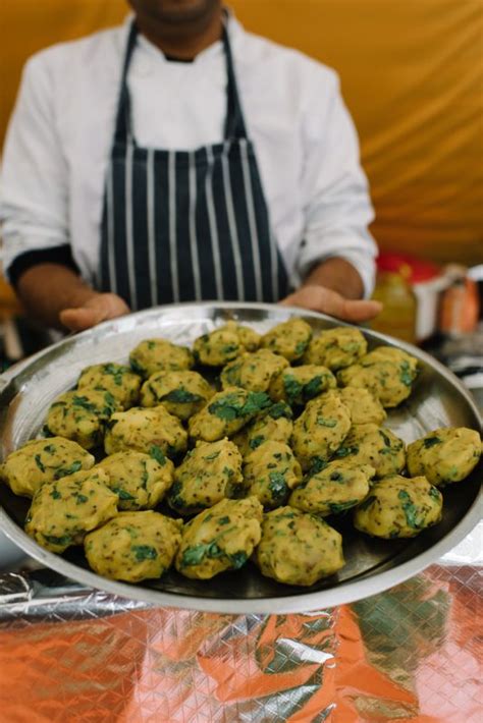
[INFO] the plastic bottle located at (395, 304) width (real) (feet): 0.3
[INFO] direct distance the plastic bottle located at (395, 304)–the apron neck strap located at (231, 95) (feet): 2.1
[INFO] est. distance the chef coat collar located at (205, 53) to the apron bib located at (188, 215) (feet): 0.9
